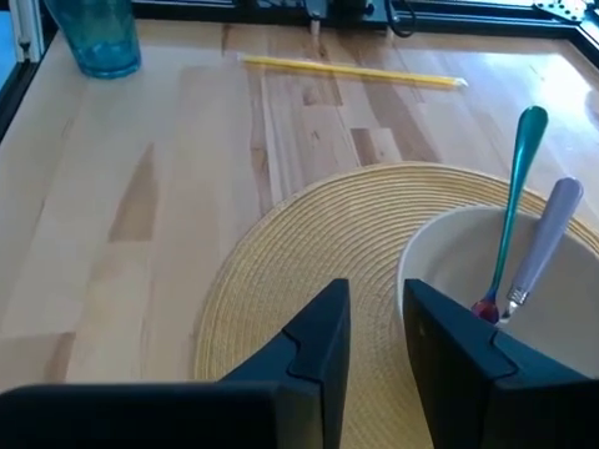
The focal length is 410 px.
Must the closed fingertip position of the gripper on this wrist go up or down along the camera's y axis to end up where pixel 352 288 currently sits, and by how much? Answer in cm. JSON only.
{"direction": "down", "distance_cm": 2.9}

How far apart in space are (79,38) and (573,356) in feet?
1.679

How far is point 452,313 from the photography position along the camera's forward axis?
0.079 m

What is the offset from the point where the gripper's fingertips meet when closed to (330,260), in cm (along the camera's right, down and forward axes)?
(0.2, 0.9, 20.8)

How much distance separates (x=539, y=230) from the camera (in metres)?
0.254

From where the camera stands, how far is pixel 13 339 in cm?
27.0

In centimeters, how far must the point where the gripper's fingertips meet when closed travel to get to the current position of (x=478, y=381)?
5.0

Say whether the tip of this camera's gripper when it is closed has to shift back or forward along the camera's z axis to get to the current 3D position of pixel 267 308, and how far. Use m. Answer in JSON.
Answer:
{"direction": "forward", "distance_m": 0.180}

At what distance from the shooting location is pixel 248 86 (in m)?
0.461

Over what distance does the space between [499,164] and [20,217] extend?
1.416 feet

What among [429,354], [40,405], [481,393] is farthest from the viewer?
[429,354]

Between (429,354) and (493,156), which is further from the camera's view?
(493,156)

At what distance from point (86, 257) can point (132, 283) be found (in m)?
0.043

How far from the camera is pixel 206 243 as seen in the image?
1.057 feet

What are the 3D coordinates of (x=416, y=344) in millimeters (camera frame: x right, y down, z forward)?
(27, 27, 89)

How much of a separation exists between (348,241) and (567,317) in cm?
16.5

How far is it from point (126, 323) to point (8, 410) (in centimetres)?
26.1

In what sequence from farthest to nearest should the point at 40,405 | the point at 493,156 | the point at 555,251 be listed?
the point at 493,156 > the point at 555,251 > the point at 40,405

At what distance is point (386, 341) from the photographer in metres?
0.274

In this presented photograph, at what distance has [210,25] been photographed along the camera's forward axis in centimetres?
54.2

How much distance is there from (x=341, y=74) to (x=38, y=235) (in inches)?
13.97

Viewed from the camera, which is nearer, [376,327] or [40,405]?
[40,405]

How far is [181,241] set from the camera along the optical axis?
32.2 cm

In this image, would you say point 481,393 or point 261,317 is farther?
point 261,317

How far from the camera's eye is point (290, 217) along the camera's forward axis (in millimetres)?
341

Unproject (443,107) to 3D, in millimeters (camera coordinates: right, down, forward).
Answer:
(170, -137, 460)

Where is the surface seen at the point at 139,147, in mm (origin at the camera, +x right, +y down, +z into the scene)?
(-146, -70, 388)
